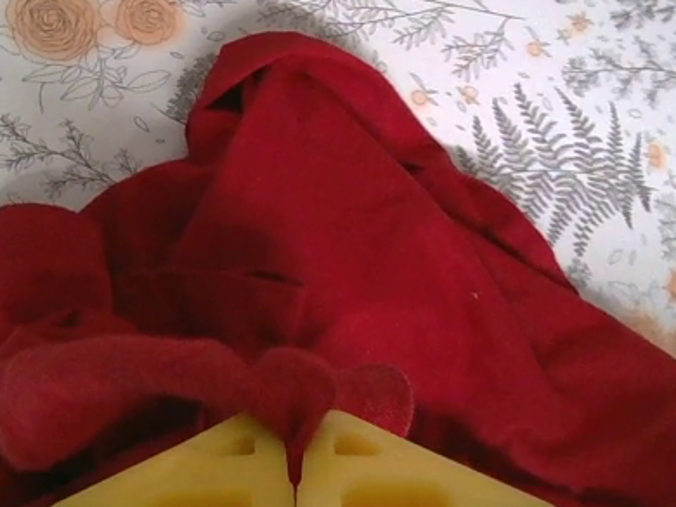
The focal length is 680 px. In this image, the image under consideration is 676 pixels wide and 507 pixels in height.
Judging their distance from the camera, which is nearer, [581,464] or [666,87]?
[581,464]

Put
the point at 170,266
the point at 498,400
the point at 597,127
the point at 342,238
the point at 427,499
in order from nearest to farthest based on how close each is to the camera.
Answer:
the point at 427,499 → the point at 170,266 → the point at 342,238 → the point at 498,400 → the point at 597,127

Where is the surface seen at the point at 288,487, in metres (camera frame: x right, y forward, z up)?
(-0.005, 0.072, -0.024)

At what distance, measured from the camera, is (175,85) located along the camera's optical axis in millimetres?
302

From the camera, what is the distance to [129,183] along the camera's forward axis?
0.922ft

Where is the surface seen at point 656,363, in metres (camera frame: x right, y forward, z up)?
(0.164, 0.368, -0.056)

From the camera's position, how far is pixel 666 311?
1.406 feet

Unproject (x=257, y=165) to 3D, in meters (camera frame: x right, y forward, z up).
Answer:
(-0.034, 0.280, 0.037)

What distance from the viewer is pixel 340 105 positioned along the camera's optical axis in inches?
12.46

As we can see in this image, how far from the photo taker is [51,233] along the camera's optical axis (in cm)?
24.9

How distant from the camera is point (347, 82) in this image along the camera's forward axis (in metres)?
0.317

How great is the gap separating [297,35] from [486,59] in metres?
0.128

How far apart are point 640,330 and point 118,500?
1.324ft

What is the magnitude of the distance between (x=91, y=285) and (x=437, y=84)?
0.215 meters

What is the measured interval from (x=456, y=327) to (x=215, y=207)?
0.405 feet

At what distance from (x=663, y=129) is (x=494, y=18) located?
0.139 m

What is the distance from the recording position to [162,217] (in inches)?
11.00

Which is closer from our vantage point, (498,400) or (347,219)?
(347,219)

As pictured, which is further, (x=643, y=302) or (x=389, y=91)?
(x=643, y=302)

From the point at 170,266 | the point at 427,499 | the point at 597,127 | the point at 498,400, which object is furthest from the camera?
the point at 597,127

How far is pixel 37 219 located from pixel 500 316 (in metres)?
0.209

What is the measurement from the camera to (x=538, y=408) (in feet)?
1.108

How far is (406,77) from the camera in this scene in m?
0.357
